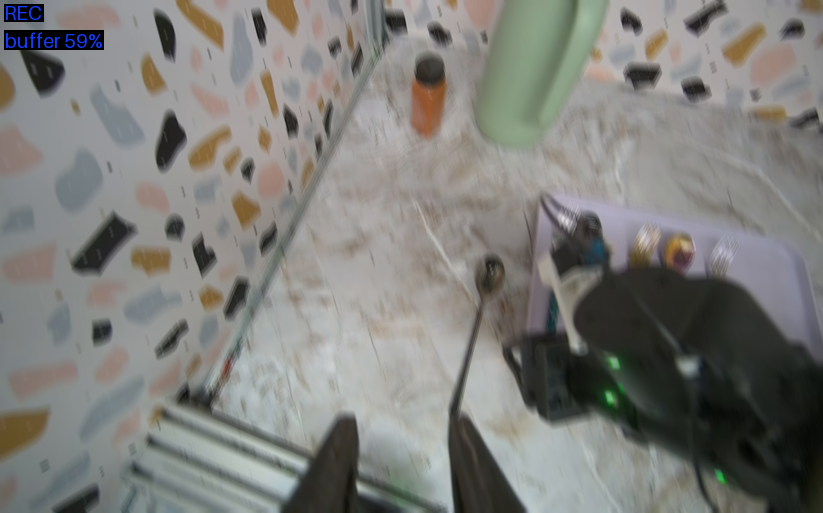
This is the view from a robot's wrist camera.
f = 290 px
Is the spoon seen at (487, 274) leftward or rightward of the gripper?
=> Pretty sure it's right.
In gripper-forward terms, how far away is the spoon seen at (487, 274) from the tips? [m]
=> 0.286 m.
